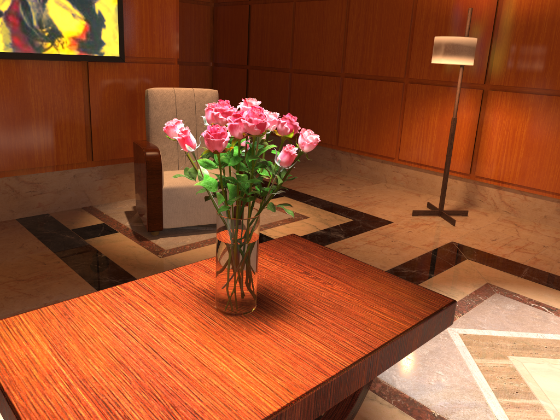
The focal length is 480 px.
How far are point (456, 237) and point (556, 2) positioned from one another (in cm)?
195

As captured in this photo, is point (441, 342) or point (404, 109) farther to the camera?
point (404, 109)

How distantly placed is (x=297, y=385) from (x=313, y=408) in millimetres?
65

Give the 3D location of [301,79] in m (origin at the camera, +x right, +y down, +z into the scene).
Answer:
(0.25, -1.32, 5.72)

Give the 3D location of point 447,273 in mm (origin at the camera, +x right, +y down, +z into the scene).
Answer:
(1032, 511, 2982)

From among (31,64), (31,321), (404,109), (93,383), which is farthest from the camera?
(404,109)

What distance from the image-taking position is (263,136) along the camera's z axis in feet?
4.20

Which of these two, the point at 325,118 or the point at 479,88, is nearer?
the point at 479,88

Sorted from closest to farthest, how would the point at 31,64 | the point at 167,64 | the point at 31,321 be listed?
the point at 31,321 → the point at 31,64 → the point at 167,64

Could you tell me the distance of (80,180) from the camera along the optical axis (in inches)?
149

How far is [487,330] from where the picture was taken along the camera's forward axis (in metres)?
2.37

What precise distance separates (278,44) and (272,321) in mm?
5059

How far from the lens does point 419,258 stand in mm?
3186

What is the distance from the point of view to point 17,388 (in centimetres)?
102

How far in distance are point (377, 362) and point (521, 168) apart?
338cm

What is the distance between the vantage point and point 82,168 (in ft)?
12.3

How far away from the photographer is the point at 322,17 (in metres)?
5.35

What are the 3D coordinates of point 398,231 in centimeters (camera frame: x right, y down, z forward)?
(90, 31, 368)

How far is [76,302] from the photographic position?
1378 millimetres

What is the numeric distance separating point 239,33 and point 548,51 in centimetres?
384

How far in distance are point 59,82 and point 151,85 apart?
2.40ft

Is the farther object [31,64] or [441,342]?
[31,64]

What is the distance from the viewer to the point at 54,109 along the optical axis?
3.49m
